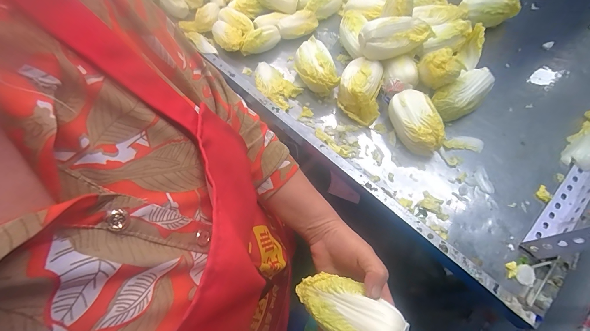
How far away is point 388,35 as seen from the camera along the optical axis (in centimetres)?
54.8

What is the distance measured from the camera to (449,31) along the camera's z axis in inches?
25.19

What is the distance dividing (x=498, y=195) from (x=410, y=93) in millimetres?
242

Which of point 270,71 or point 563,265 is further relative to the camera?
point 270,71

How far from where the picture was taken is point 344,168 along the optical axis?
1.645ft

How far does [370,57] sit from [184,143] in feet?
1.63

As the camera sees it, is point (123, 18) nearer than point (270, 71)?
Yes

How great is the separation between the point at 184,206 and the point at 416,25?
0.57 meters

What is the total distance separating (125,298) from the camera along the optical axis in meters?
0.16

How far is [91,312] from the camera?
0.14m

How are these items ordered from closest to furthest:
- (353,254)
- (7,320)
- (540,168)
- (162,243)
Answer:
1. (7,320)
2. (162,243)
3. (353,254)
4. (540,168)

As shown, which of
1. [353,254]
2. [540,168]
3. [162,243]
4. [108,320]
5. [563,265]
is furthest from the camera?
[540,168]

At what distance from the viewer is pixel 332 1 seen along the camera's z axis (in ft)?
2.43

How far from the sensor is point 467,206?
0.49 metres

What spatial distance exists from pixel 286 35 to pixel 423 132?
0.42 m

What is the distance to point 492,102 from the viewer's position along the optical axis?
60.4 centimetres

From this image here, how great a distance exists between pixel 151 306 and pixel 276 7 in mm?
742

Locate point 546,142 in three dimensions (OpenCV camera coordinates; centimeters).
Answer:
(50.1, -4.6, 54.9)

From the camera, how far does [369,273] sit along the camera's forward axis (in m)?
0.28

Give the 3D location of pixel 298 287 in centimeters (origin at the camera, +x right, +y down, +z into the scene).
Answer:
(0.4, 13.9, 31.3)

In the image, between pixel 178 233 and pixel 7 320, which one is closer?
pixel 7 320

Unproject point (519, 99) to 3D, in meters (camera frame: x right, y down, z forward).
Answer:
(0.495, -0.145, 0.607)

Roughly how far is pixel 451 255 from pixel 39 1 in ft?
1.71
